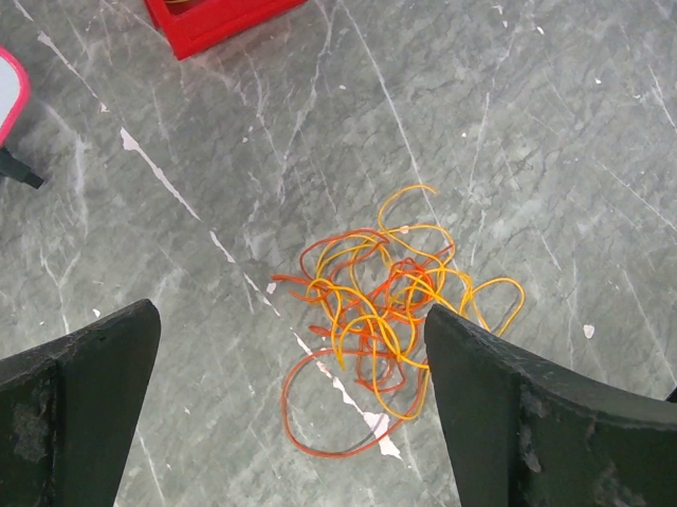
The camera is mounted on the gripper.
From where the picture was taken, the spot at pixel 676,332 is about 36.6 centimeters away.
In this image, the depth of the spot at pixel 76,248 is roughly 33.0 centimeters.
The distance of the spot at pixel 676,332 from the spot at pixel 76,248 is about 46.3 centimeters.
